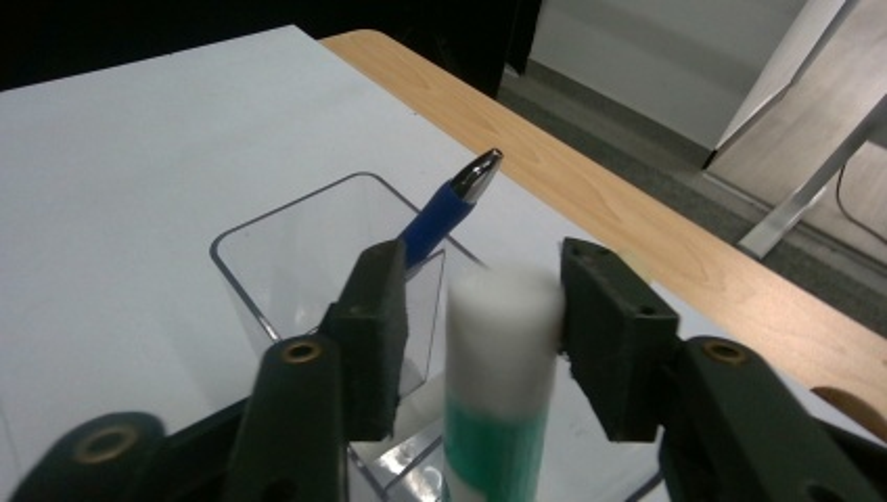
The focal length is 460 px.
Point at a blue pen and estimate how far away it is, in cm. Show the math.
Location: (448, 208)
Edge pixels: (435, 192), (461, 219)
Span in the image = sqrt((461 - 435)^2 + (219 - 192)^2) = 37 px
Actual span: about 1.1 cm
Distance = focal length * actual span / span in the image = 460 * 1.1 / 37 = 13.7 cm
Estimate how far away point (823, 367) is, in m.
0.270
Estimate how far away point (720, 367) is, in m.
0.063
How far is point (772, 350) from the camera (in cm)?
27.5
